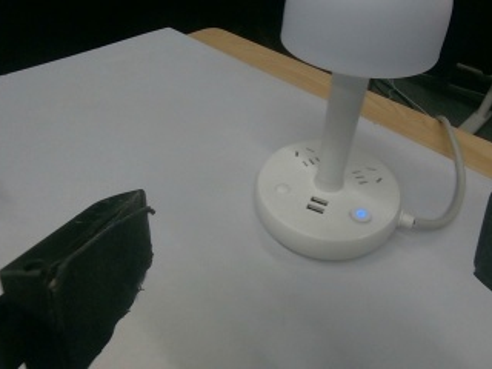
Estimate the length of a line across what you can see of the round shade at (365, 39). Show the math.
Real size ~ 8.3 cm
Endpoints: (282, 39), (443, 39)
Size in the image = 443 - 282 = 161 px
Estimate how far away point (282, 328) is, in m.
0.21
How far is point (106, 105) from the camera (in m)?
0.39
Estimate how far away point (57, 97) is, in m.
0.40
